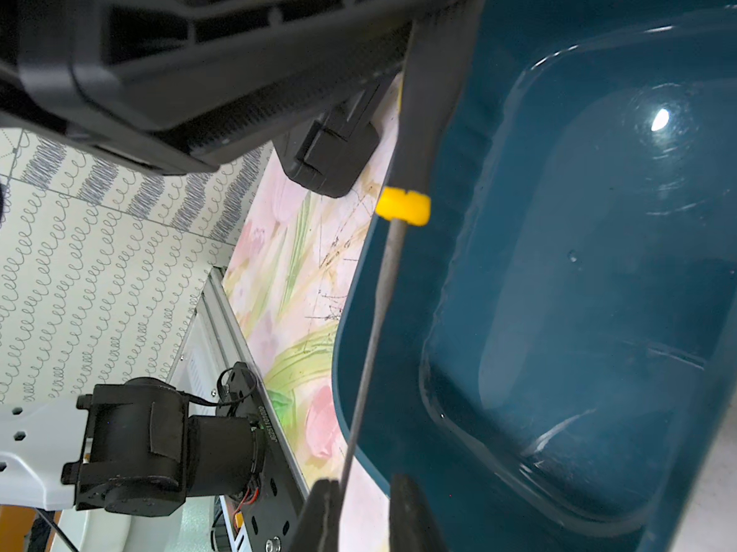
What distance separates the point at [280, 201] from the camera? Close to 501 mm.
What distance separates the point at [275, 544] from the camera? Close to 331 mm.
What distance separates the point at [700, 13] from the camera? Close to 185 mm.
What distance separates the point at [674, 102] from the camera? Close to 189 mm.
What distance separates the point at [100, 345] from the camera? Close to 595 mm.
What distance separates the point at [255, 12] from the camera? Close to 74 mm.
